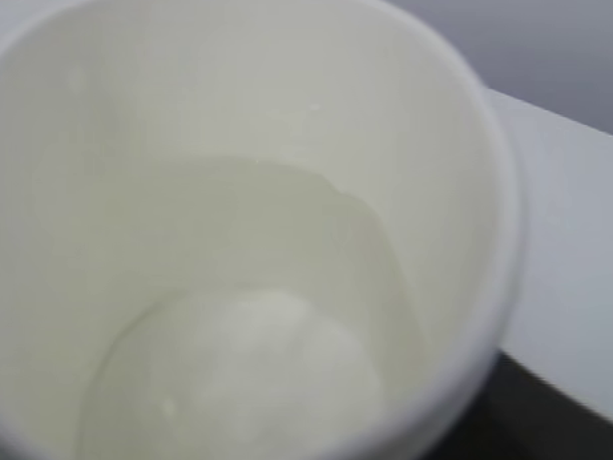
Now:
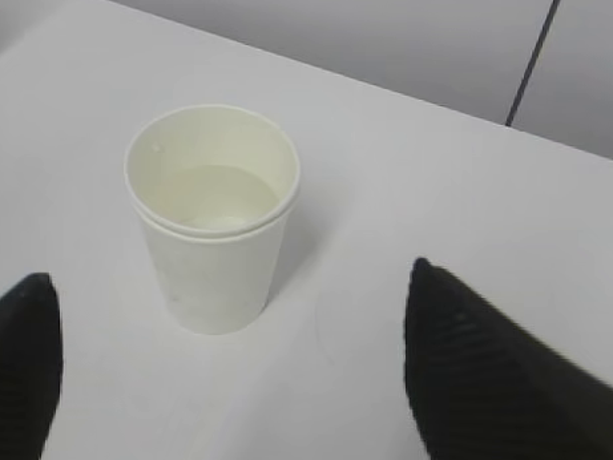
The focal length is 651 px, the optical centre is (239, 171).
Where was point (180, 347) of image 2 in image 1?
out of view
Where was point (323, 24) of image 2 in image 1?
[504, 13]
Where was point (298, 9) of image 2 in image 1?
out of view
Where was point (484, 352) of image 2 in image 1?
on the gripper
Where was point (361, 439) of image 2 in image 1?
out of view
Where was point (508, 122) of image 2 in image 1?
out of view
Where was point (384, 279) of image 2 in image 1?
out of view
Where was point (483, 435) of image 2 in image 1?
on the gripper
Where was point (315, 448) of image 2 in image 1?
out of view
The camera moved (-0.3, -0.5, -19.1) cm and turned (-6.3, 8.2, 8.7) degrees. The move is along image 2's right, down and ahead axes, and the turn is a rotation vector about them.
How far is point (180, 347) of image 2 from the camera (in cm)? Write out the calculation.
In image 1: out of view, so can't triangulate
Depth by eye ≈ 30.7 cm
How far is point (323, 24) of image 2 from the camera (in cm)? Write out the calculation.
In image 1: (504, 13)
Lens distortion: small
Without the rotation = (504, 13) rotated by (6.3, -8.2, -8.7) degrees = (377, -88)
Parallax in y = -88 - 24 = -112 px
Pixels from centre = -88 - 171 = -259 px
Depth = (focal length × move down - pixels from centre × move ahead) / parallax = (651 × (-0.5) - (-259) × (-19.1)) / (-112) = (-325.5 - 4946.9) / (-112) = -5272.4 / (-112) = 47.1 cm
